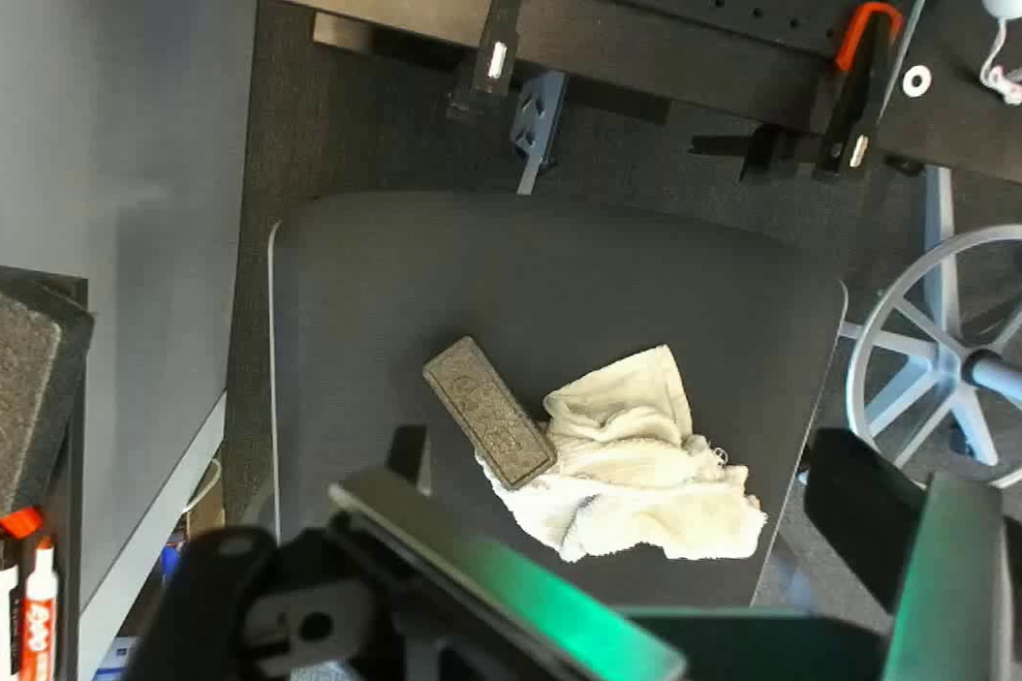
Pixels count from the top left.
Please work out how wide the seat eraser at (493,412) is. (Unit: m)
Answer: 0.052
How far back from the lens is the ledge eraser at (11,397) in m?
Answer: 0.377
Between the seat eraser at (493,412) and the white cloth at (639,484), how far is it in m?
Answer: 0.149
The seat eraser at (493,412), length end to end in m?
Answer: 0.133
